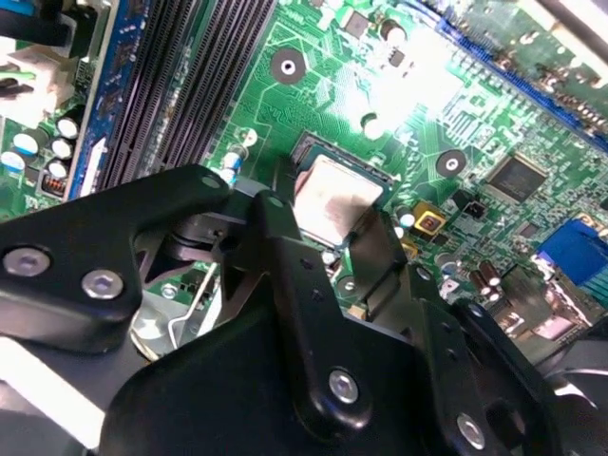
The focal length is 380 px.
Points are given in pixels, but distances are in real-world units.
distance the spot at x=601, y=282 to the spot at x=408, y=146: 9.8 centimetres.
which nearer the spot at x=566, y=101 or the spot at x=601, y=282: The spot at x=566, y=101.
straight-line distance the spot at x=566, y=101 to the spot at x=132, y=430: 12.5 centimetres.
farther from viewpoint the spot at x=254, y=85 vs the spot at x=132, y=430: The spot at x=254, y=85.
